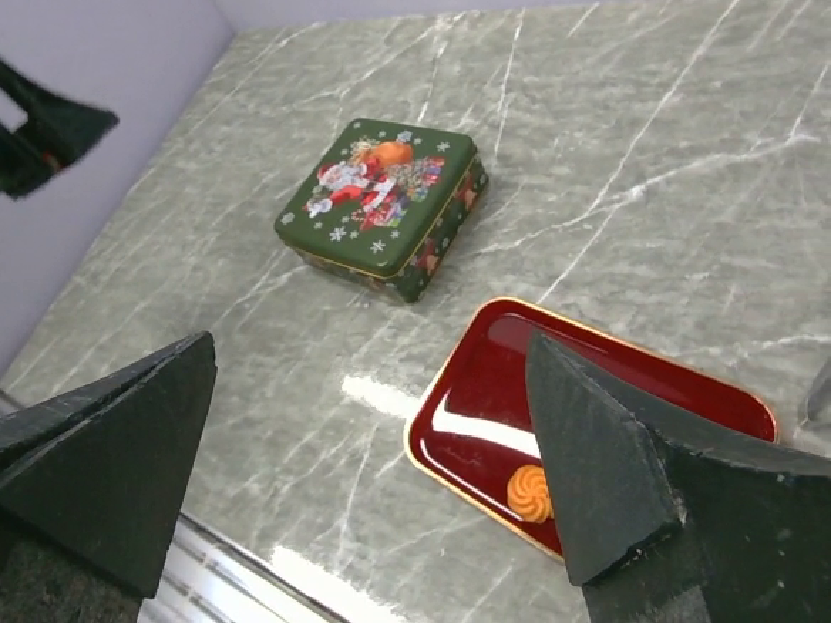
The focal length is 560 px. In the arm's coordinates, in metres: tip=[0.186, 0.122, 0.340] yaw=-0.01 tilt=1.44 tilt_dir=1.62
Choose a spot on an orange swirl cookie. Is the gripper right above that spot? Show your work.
Orange swirl cookie: pixel (528, 494)
Going straight down, the gripper lands at: (570, 525)
Error right in the picture ≈ -0.025 m
Error up in the picture ≈ 0.021 m
Picture right, in the arm's axes = (cos(yaw), sin(yaw)) = (cos(-0.01), sin(-0.01)) = (1.000, -0.010)
Picture up, in the arm's axes = (-sin(yaw), cos(yaw)) = (0.010, 1.000)
Move = error right × picture right + error up × picture up = -0.025 × (1.000, -0.010) + 0.021 × (0.010, 1.000) = (-0.025, 0.021) m
Target = tip + move = (0.186, 0.122) + (-0.025, 0.021) = (0.161, 0.143) m
Distance to move = √((-0.025)² + 0.021²) = 0.033 m
Lined up (within 0.02 m)? 0.033 ≥ 0.02, so no
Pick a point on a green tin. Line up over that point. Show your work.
Green tin: pixel (383, 204)
Going straight down, the gripper lands at: (570, 525)
Error right in the picture ≈ -0.122 m
Error up in the picture ≈ 0.290 m
Picture right, in the arm's axes = (cos(yaw), sin(yaw)) = (cos(-0.01), sin(-0.01)) = (1.000, -0.010)
Picture up, in the arm's axes = (-sin(yaw), cos(yaw)) = (0.010, 1.000)
Move = error right × picture right + error up × picture up = -0.122 × (1.000, -0.010) + 0.290 × (0.010, 1.000) = (-0.119, 0.291) m
Target = tip + move = (0.186, 0.122) + (-0.119, 0.291) = (0.067, 0.413) m
Distance to move = √((-0.119)² + 0.291²) = 0.314 m
Already lined up (within 0.02 m)? 0.314 ≥ 0.02, so no
